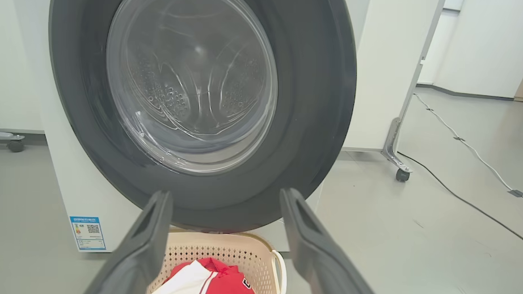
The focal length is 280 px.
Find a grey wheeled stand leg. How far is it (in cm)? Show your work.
Pixel: (388, 151)
Edges: (389, 127), (400, 181)
Apparent size = sqrt((400 - 389)^2 + (181 - 127)^2) = 55 px
Actual size: about 24.5 cm
Distance from the camera = focal length * actual size / apparent size = 280 * 24.5 / 55 = 124.7 cm
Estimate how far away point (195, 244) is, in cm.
60.9
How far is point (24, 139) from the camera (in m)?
1.069
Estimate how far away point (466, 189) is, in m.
1.148
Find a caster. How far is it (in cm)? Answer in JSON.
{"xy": [404, 174], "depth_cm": 115.1}
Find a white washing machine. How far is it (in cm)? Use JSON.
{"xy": [154, 96], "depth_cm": 55.1}
